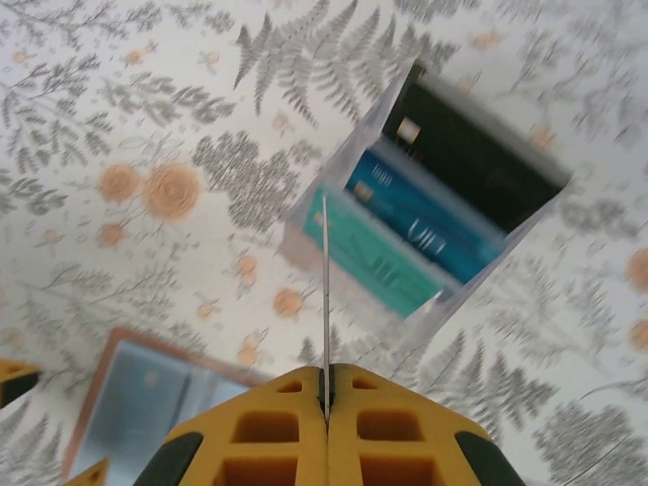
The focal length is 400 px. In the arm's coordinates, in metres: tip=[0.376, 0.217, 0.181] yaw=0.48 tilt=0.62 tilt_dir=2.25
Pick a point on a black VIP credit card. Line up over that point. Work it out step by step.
Black VIP credit card: at (484, 172)
Where the gripper would land: (363, 332)
Offset right in the image ≈ 0.064 m
Offset up in the image ≈ 0.083 m
Image right, in the arm's axes = (cos(yaw), sin(yaw)) = (cos(0.48), sin(0.48)) = (0.887, 0.462)
Image up, in the arm's axes = (-sin(yaw), cos(yaw)) = (-0.462, 0.887)
Move = offset right * image right + offset up * image up = 0.064 * (0.887, 0.462) + 0.083 * (-0.462, 0.887) = (0.018, 0.103) m
Goal = tip + move = (0.376, 0.217) + (0.018, 0.103) = (0.394, 0.320) m
Length of the move = sqrt(0.018^2 + 0.103^2) = 0.105 m
Lined up already (within 0.02 m)? 0.105 >= 0.02, so no
